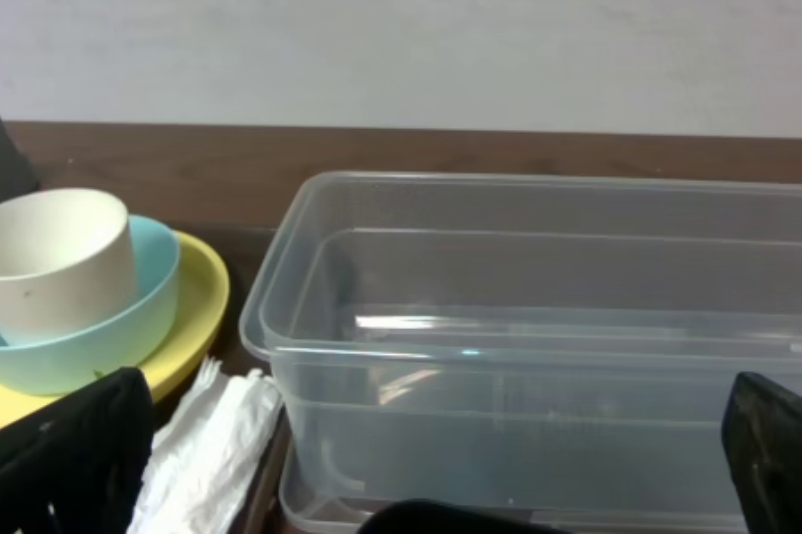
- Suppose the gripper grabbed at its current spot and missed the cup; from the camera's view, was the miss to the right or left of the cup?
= right
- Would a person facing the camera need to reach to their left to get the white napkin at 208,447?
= no
